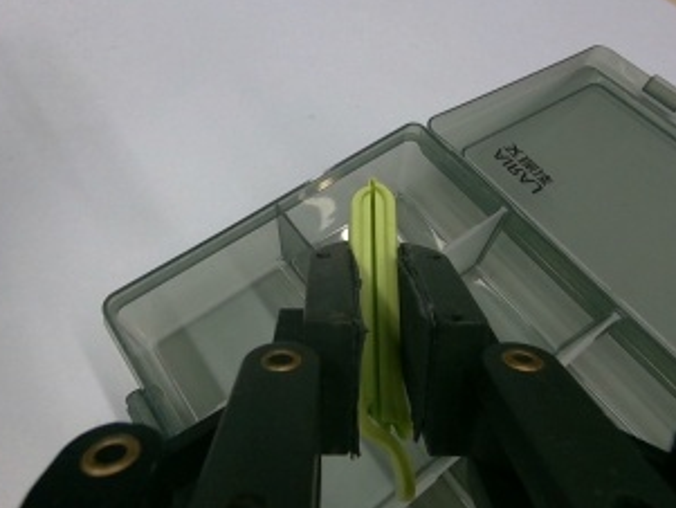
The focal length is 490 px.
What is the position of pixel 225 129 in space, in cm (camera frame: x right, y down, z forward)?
(-5.4, -6.0, 23.4)

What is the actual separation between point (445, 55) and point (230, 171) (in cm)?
13.4

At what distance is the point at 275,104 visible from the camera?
0.24 meters

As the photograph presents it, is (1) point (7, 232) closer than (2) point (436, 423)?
No

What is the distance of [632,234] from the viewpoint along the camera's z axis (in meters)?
0.21

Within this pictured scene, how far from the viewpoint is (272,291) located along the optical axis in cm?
19.3

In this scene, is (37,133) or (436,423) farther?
(37,133)

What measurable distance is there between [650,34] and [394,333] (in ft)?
0.94

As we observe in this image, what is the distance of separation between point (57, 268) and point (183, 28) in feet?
0.50

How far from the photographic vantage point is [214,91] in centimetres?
24.6

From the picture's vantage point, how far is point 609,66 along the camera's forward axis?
247 mm

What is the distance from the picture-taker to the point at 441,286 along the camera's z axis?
81mm

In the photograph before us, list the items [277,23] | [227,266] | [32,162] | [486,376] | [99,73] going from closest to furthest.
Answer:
[486,376]
[227,266]
[32,162]
[99,73]
[277,23]

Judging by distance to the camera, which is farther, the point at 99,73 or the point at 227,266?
the point at 99,73

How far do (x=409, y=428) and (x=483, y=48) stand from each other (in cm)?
24.0

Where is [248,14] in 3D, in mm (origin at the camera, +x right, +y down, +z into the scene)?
(-51, -135, 274)

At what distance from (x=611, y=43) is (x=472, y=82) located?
89mm

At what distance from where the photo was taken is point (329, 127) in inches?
9.31

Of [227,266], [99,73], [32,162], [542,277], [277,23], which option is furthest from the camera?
[277,23]

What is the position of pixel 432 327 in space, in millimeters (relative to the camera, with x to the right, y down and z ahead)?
(14, 11, 73)

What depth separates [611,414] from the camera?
17.3 cm

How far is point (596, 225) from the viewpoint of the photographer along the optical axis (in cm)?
20.6

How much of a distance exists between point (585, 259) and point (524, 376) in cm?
15.3
